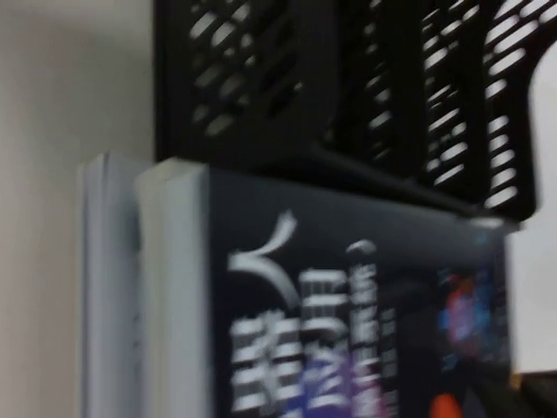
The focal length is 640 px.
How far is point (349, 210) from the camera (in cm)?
27.3
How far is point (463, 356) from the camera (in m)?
0.344
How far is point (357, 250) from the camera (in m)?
0.275
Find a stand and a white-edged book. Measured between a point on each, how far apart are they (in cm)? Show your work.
Stand: pixel (352, 86), depth ≈ 45.2 cm
White-edged book: pixel (108, 340), depth ≈ 21.7 cm
Gap across the image ≈ 18.9 cm
Depth gap = 45.2 - 21.7 = 23.5 cm
Straight-line distance = sqrt(gap across the image^2 + depth gap^2) = sqrt(18.9^2 + 23.5^2) = 30.2 cm
